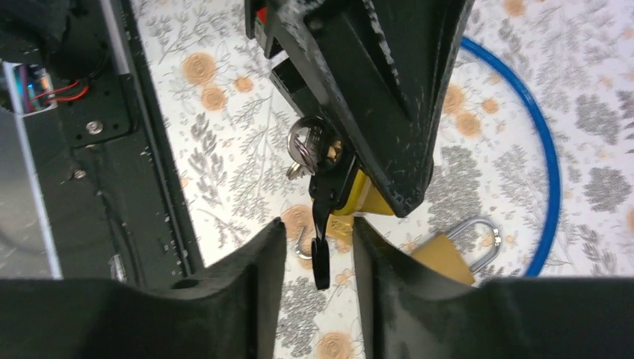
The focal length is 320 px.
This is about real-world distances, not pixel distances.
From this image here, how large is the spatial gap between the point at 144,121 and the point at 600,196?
0.560 m

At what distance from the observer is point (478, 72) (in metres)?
0.406

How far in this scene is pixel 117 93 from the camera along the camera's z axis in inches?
14.23

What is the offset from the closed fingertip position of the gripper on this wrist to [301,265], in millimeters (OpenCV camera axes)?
(-20, 75, 214)

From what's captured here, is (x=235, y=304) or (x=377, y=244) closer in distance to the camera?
(x=235, y=304)

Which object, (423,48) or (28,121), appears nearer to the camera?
(423,48)

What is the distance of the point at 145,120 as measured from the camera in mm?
367

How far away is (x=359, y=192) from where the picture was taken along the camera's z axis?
0.123 metres

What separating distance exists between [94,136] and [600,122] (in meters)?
0.615

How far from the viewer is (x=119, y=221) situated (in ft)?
1.155

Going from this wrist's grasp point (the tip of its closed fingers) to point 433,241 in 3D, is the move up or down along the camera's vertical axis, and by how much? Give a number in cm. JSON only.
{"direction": "down", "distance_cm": 4.7}

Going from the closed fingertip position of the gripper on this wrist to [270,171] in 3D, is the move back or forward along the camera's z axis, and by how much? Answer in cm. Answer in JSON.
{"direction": "forward", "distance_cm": 22.3}

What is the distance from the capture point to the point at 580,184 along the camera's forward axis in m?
0.400

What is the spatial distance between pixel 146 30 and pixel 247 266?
40.3 centimetres

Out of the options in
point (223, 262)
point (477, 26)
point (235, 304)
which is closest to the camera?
point (235, 304)

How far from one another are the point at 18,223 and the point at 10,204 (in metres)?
0.022

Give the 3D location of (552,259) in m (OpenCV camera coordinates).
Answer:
(0.281, 0.093, 0.386)

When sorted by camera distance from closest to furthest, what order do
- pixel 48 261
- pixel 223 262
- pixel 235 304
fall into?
1. pixel 235 304
2. pixel 223 262
3. pixel 48 261

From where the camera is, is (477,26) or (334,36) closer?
(334,36)

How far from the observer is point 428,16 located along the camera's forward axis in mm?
105

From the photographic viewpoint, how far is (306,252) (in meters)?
0.365

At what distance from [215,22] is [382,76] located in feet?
1.166

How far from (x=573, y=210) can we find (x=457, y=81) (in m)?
0.214

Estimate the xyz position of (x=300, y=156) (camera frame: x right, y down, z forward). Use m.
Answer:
(-0.007, -0.010, 0.120)

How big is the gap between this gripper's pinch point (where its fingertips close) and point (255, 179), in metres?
0.234

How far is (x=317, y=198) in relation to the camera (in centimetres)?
12.8

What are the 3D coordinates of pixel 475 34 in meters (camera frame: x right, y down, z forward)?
(0.200, -0.192, 0.412)
